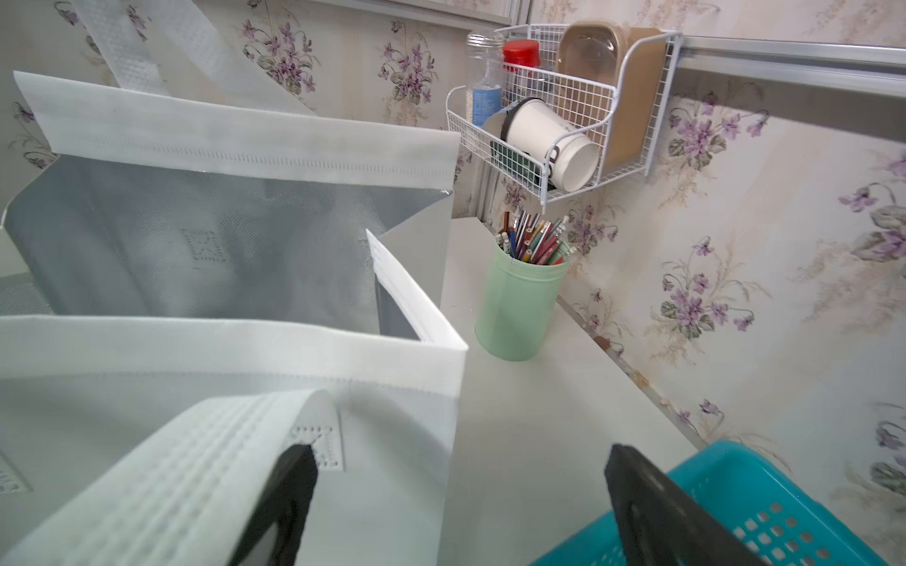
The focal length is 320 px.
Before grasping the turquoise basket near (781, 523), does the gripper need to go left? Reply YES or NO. NO.
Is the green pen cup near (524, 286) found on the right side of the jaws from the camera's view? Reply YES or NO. YES.
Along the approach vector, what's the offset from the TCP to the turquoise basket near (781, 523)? Approximately 9.2 centimetres.
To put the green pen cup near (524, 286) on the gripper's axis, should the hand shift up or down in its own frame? Down.
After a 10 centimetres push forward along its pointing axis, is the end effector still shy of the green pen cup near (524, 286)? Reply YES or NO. YES.
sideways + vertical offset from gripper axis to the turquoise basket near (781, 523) 27.0 centimetres right and 19.9 centimetres down.
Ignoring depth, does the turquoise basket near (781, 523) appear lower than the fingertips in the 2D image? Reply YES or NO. YES.
